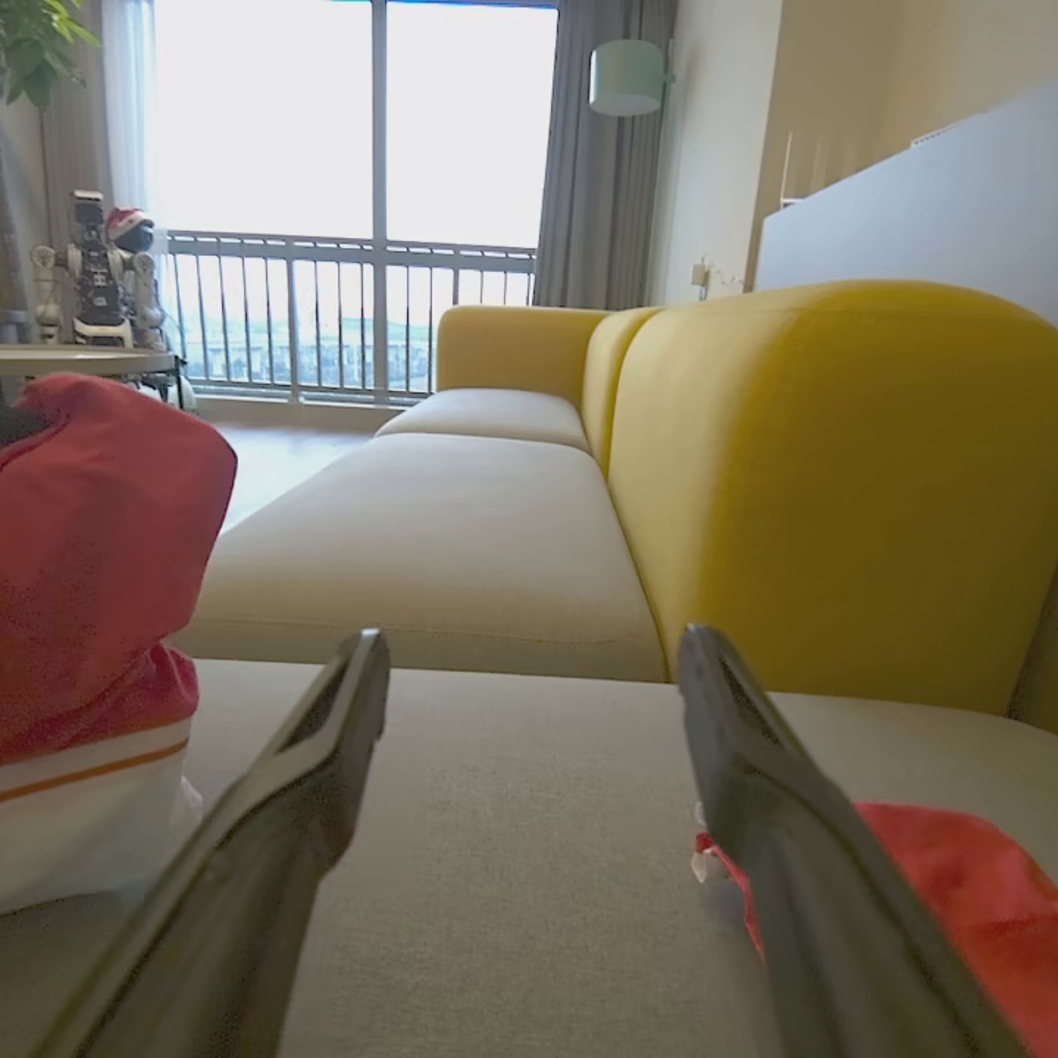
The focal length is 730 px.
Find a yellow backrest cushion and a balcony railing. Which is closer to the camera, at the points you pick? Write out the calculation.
Yellow backrest cushion: at (850, 416), depth ≈ 60.8 cm
Balcony railing: at (281, 332), depth ≈ 412.2 cm
Comparison: 60.8 < 412.2
Answer: yellow backrest cushion
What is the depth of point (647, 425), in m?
1.129
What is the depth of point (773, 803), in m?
0.079
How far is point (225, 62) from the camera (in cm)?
370.5
